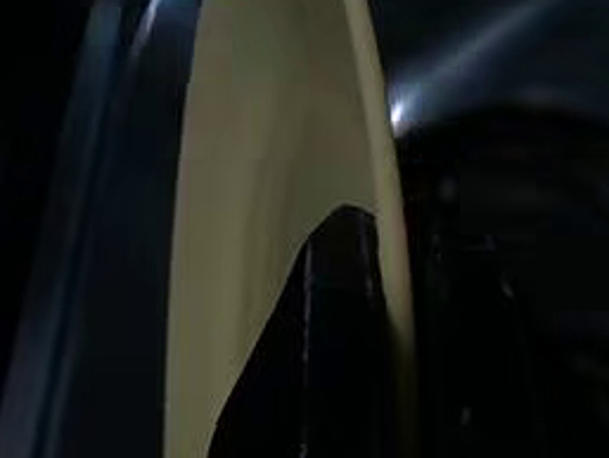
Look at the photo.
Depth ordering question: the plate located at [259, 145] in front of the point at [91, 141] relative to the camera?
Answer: Yes.
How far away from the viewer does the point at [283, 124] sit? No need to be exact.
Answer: 218 mm.
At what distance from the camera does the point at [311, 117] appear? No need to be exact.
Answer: 200 mm.
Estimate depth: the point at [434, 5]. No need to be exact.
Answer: 534 mm.
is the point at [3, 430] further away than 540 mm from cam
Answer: No.
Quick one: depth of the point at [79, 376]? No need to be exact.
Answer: 441 mm.
